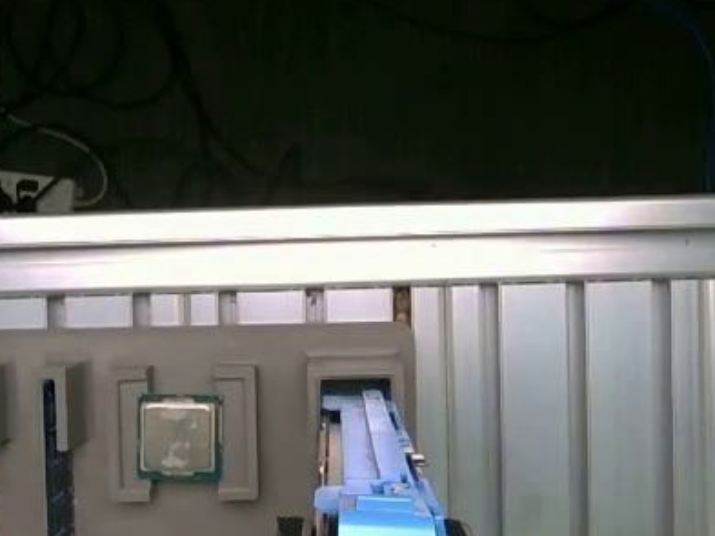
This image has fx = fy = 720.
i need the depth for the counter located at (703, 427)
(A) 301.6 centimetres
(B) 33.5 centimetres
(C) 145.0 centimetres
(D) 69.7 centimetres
(B) 33.5 centimetres
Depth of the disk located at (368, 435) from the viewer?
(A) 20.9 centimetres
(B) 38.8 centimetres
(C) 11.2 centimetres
(A) 20.9 centimetres
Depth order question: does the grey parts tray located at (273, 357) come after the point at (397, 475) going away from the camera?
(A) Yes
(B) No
(A) Yes
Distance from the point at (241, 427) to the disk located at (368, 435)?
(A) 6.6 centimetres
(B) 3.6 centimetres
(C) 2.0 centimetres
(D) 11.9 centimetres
(D) 11.9 centimetres
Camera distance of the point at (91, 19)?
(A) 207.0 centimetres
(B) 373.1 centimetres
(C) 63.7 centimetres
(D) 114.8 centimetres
(D) 114.8 centimetres
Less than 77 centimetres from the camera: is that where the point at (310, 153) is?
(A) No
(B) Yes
(A) No
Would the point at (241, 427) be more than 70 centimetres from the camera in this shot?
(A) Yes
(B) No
(B) No
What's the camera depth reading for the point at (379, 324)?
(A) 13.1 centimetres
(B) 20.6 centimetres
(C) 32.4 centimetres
(C) 32.4 centimetres
